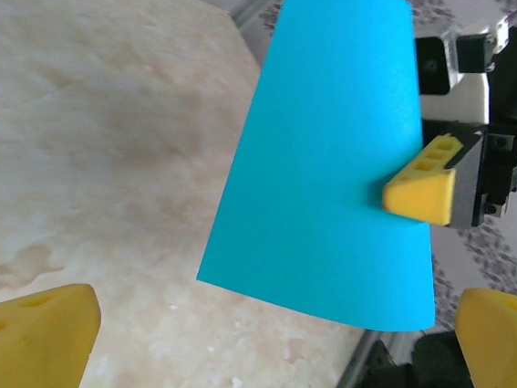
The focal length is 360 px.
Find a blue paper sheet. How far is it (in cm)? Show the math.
Pixel: (305, 241)
Edge pixels: (311, 313), (407, 3)
Apparent size = √((407 − 311)² + (313 − 3)²) = 325 px
Real size ≈ 17.4 cm
Depth = focal length × real size / apparent size = 360 × 17.4 / 325 = 19.3 cm
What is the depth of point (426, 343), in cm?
47.0
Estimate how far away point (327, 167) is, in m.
0.19
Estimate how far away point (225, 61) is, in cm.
69.4
